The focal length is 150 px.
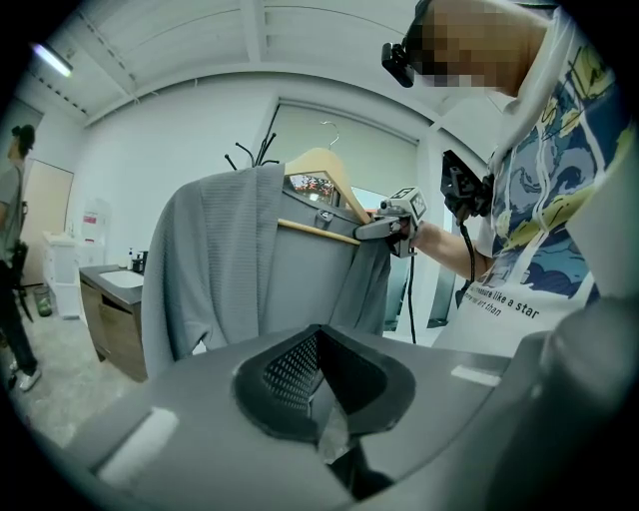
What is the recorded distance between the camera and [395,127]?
122.7 cm

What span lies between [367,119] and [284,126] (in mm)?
856

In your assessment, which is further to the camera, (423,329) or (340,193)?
(423,329)

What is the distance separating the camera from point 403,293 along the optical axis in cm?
157.7

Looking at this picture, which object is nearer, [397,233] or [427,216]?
[397,233]

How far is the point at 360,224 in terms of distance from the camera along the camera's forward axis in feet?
1.009

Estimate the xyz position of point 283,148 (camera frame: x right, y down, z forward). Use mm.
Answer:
(-322, -929, 1141)

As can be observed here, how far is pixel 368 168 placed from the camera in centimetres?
125.0

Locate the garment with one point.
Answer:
(230, 260)

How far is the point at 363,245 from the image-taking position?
0.999 ft

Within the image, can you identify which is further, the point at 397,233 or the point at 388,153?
the point at 388,153

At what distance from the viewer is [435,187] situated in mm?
1198

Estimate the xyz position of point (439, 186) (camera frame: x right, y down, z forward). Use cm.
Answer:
(120.5, -68.7, 120.6)

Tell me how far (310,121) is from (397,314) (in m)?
2.270

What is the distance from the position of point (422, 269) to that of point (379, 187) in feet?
2.809

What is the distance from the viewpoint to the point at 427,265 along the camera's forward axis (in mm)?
1198

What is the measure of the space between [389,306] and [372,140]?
5.893 feet

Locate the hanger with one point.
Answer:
(320,169)

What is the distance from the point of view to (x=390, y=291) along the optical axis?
1.564 metres
